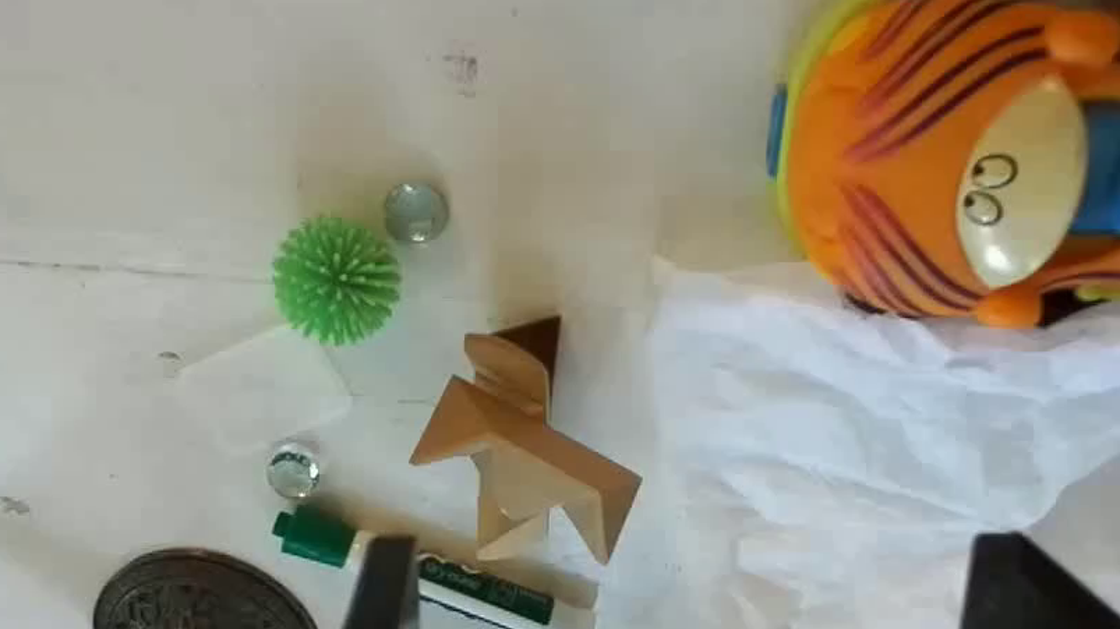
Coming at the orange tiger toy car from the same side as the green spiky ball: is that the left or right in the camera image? left
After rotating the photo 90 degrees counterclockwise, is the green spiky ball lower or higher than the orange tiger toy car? lower
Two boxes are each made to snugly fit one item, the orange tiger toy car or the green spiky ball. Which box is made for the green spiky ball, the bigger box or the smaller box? the smaller box
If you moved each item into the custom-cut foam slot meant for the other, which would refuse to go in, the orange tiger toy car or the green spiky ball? the orange tiger toy car
